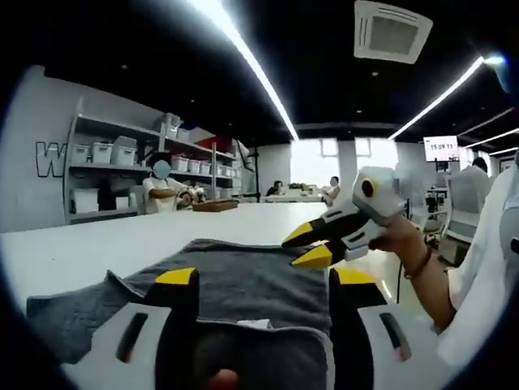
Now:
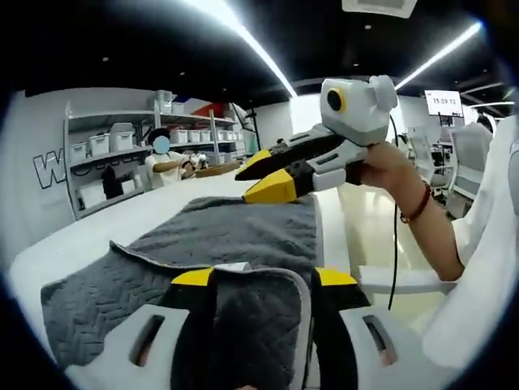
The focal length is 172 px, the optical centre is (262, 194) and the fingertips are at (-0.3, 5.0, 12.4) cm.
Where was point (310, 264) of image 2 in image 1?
[328, 320]
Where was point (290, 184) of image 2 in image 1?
[329, 258]
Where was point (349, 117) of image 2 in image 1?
[377, 203]
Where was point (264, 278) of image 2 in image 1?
[290, 335]
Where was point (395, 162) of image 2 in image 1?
[405, 232]
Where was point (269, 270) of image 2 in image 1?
[294, 329]
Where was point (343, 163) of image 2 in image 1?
[368, 241]
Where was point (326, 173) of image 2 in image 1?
[355, 249]
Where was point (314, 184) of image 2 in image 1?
[344, 257]
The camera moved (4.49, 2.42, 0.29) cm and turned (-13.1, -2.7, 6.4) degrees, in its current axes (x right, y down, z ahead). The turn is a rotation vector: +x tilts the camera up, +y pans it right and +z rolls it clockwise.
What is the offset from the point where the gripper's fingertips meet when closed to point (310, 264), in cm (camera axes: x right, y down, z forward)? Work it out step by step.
Match in image 1: (328, 320)
Lens distortion: too large to triangulate
Depth by eye ≈ 16.8 cm
Right of the camera ≈ 5.2 cm
Down from the camera ≈ 7.5 cm
From the fingertips = (right, down, depth) - fingertips = (5.2, 7.5, 16.8) - (-0.3, 5.0, 12.4) = (5.5, 2.5, 4.4) cm
Between the fingers? no
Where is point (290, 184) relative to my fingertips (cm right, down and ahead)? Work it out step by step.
Match in image 1: (329, 258)
Lens distortion: too large to triangulate
Depth by eye ≈ 14.8 cm
Right of the camera = (x - centre x) · depth / focal length = (290 - 262) · 14.8 / 172 = 2.4 cm
Down from the camera = (y - centre y) · depth / focal length = (184 - 194) · 14.8 / 172 = -0.9 cm
From the fingertips = (right, down, depth) - fingertips = (2.4, -0.9, 14.8) - (-0.3, 5.0, 12.4) = (2.7, -5.9, 2.4) cm
Between the fingers? no
